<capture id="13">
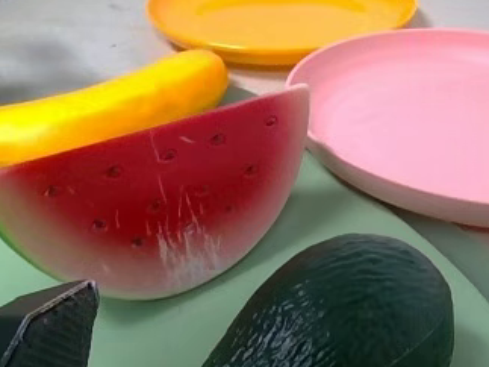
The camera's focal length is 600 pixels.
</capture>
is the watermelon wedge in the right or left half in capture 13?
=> Left
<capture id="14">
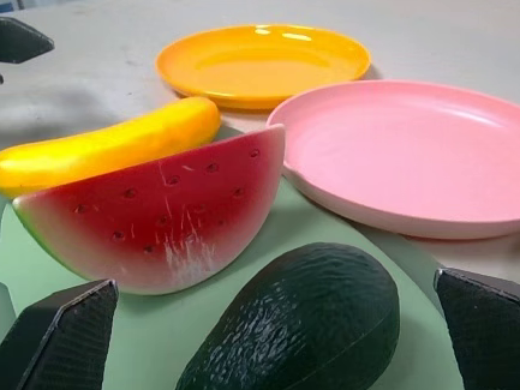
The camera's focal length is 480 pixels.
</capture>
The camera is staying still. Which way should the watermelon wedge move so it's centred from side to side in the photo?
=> Right
